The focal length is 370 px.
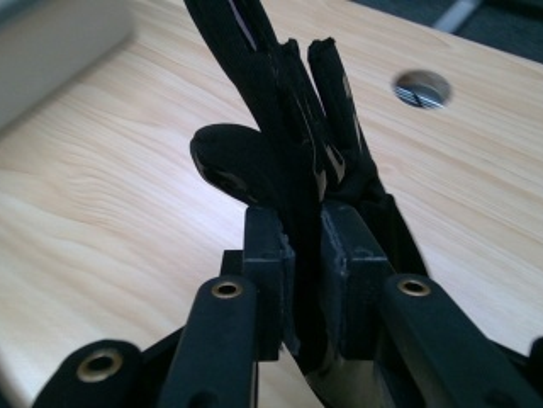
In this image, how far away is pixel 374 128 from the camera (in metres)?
0.30

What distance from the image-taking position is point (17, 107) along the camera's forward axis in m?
0.31

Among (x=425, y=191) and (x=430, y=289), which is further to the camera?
(x=425, y=191)

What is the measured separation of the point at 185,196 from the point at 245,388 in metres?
0.24

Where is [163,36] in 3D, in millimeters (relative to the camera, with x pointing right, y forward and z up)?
(-113, 382, 175)

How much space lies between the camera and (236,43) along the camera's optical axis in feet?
0.28

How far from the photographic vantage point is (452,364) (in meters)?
0.05

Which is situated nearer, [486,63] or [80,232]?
[80,232]

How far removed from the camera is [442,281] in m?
0.23

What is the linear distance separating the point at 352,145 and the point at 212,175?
0.148 feet

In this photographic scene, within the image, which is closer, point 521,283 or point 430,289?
point 430,289

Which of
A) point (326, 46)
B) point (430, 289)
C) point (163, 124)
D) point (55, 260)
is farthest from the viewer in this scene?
point (163, 124)

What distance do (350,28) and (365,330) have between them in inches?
14.49

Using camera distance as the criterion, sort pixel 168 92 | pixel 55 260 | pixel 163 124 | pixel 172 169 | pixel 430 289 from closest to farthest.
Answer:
pixel 430 289 → pixel 55 260 → pixel 172 169 → pixel 163 124 → pixel 168 92

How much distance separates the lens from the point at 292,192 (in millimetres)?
105

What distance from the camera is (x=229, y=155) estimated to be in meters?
0.11

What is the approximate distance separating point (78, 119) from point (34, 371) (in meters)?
0.21

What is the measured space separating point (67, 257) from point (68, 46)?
192mm

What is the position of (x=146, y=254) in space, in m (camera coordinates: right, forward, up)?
(-0.086, 0.253, -0.034)

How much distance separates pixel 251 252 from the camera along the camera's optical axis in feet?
0.26

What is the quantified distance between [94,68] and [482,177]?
0.36 m

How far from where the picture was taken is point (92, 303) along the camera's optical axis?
0.774 ft

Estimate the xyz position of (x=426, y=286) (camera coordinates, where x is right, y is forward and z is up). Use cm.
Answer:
(3.0, 7.1, -1.6)
